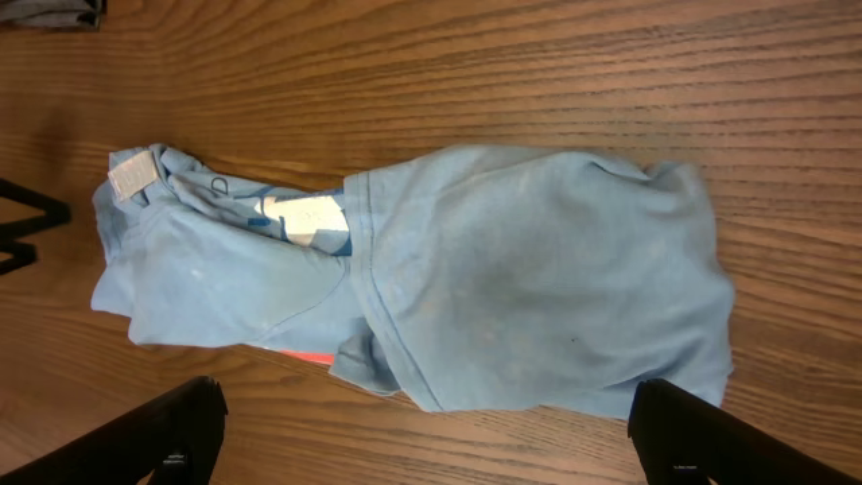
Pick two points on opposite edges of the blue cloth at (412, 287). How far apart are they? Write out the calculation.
True size ≈ 14.7 cm
Endpoints: (408, 394), (417, 159)
Apparent size = sqrt((417 - 408)^2 + (394 - 159)^2) = 235 px
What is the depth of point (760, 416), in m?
0.238
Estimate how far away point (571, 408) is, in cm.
25.2
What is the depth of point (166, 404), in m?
0.076
